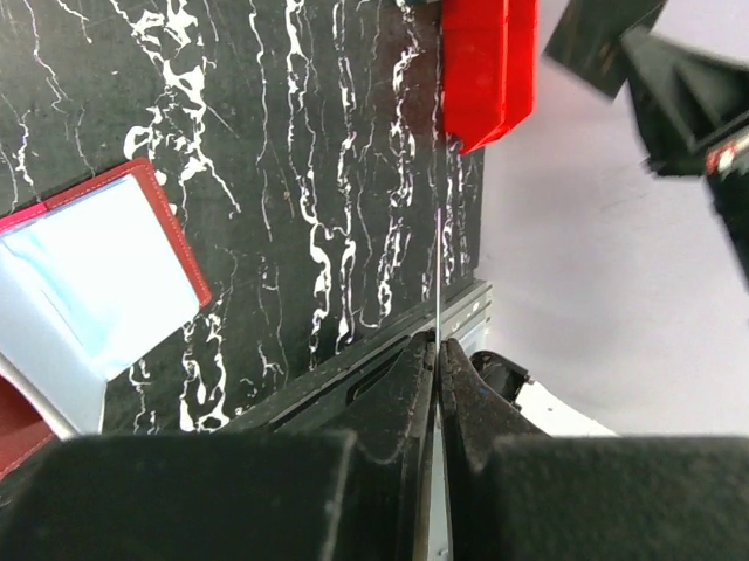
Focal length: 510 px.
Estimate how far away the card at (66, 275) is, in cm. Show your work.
Physical size ≈ 10.0 cm
Edges: (35, 206), (113, 377)
Size in pixels = √((113 − 35)² + (377 − 206)²) = 188 px
Depth = focal length × physical size ÷ size in pixels = 510 × 10.0 ÷ 188 = 27.1 cm
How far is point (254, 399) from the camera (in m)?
0.404
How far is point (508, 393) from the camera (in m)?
0.537
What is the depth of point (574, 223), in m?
0.746
